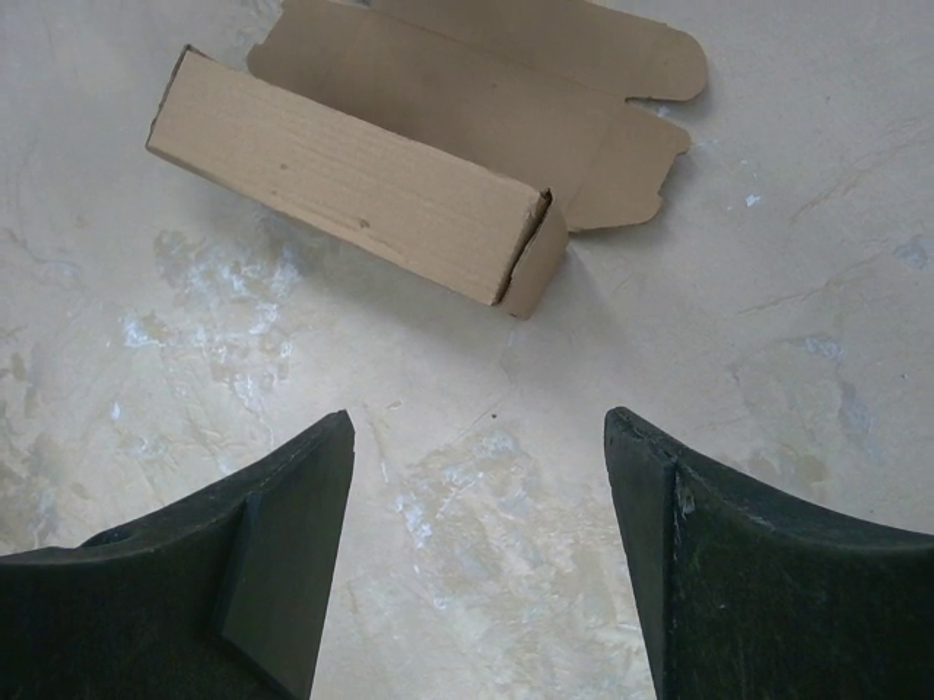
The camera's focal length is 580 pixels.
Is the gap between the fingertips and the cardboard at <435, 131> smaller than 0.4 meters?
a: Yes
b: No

a

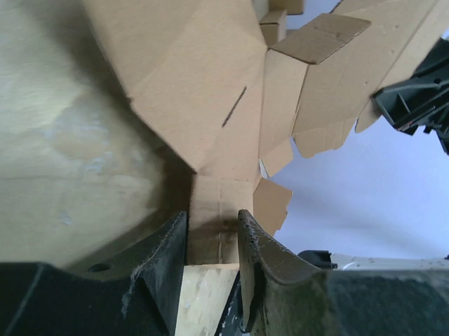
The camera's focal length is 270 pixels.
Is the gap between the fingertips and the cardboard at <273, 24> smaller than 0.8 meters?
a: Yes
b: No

a

